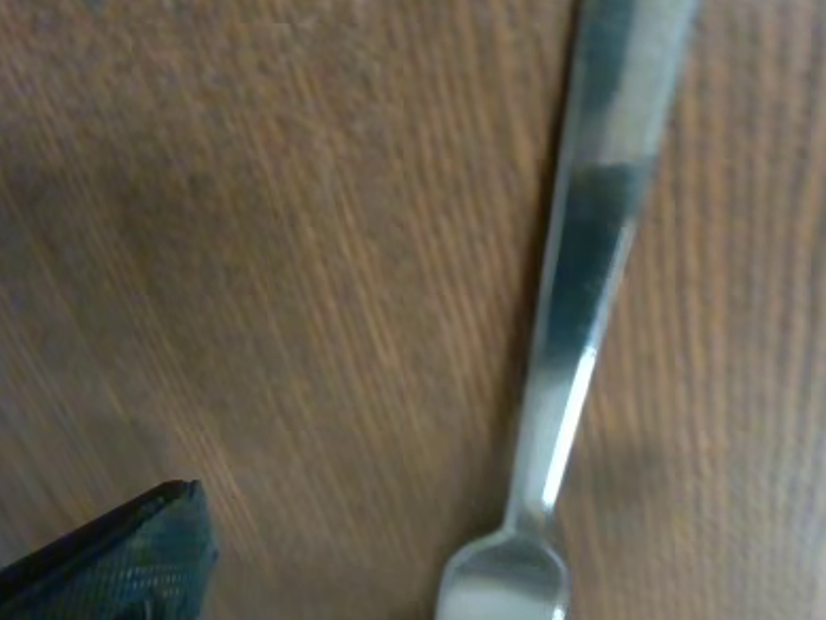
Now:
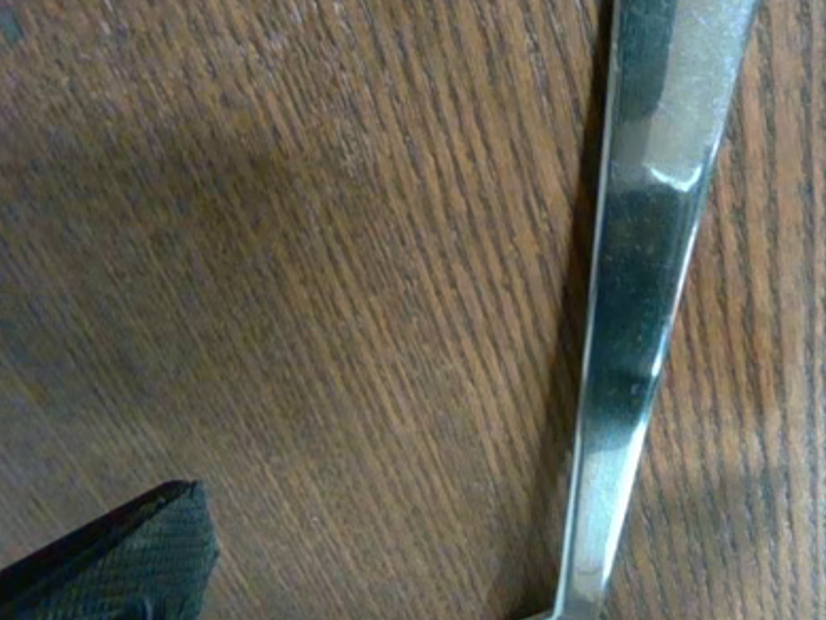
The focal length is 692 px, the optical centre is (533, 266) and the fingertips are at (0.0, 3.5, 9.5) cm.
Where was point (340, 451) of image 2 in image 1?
[332, 376]
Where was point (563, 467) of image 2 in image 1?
[519, 399]
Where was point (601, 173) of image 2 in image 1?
[562, 149]
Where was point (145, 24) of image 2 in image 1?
[201, 0]
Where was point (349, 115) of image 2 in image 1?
[362, 87]
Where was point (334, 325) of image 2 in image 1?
[336, 264]
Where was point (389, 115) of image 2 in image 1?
[395, 89]
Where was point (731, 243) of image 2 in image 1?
[668, 213]
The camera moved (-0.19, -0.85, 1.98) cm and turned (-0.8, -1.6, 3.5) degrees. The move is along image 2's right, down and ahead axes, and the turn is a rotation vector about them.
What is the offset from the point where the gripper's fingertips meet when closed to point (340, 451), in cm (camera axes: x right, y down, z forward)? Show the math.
In image 1: (332, 376)
Lens distortion: small
With the camera's turn undone = (332, 376) rotated by (0.8, 1.6, -3.5) degrees = (360, 377)
Disparity in y = 377 - 451 = -74 px
Pixels from centre = 377 - 266 = 111 px
Depth = (focal length * move down - pixels from centre * move ahead) / disparity = (692 * (-0.85) - 111 * 1.98) / (-74) = (-588.2 - 219.78) / (-74) = -807.98 / (-74) = 10.9 cm
Right of the camera = (x - centre x) * depth / focal length = (340 - 533) * 10.9 / 692 = -3.0 cm
Down from the camera = (y - centre y) * depth / focal length = (451 - 266) * 10.9 / 692 = 2.9 cm
From the fingertips = (right, down, depth) - fingertips = (-3.0, 2.9, 10.9) - (0.0, 3.5, 9.5) = (-3.0, -0.6, 1.4) cm
Would the fingertips close on that exact spot? no
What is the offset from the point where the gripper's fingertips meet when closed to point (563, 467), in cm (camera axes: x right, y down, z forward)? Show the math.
In image 1: (519, 399)
Lens distortion: small
With the camera's turn undone = (519, 399) rotated by (0.8, 1.6, -3.5) degrees = (546, 389)
Disparity in y = 389 - 467 = -78 px
Pixels from centre = 389 - 266 = 123 px
Depth = (focal length * move down - pixels from centre * move ahead) / disparity = (692 * (-0.85) - 123 * 1.98) / (-78) = (-588.2 - 243.54) / (-78) = -831.74 / (-78) = 10.7 cm
Right of the camera = (x - centre x) * depth / focal length = (563 - 533) * 10.7 / 692 = 0.5 cm
Down from the camera = (y - centre y) * depth / focal length = (467 - 266) * 10.7 / 692 = 3.1 cm
From the fingertips = (right, down, depth) - fingertips = (0.5, 3.1, 10.7) - (0.0, 3.5, 9.5) = (0.5, -0.4, 1.2) cm
Would the fingertips close on that exact spot? maybe
